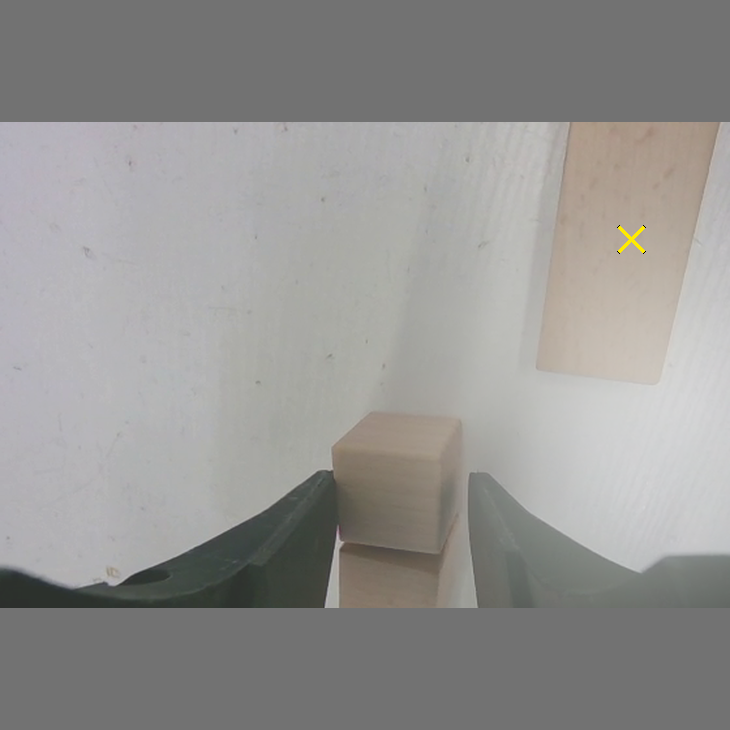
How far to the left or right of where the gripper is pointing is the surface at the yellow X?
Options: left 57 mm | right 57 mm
right 57 mm
